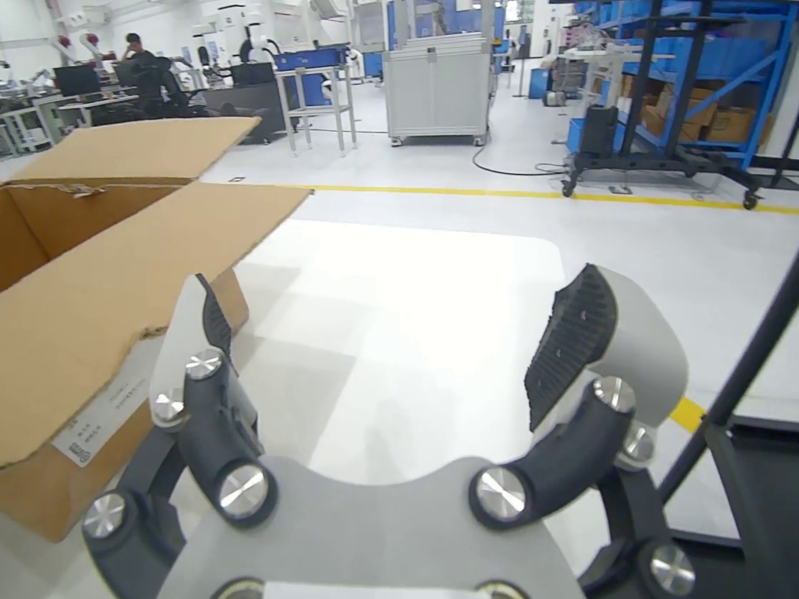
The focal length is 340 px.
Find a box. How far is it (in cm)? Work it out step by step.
Pixel: (730, 127)
Endpoints: (728, 143), (731, 108)
Size in the image = sqrt((731 - 728)**2 + (143 - 108)**2) = 35 px
Physical size ~ 23.5 cm
Depth = focal length * physical size / size in the image = 340 * 23.5 / 35 = 228.3 cm
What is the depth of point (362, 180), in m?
2.48
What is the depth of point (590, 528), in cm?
19.3
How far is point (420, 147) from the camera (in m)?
3.09
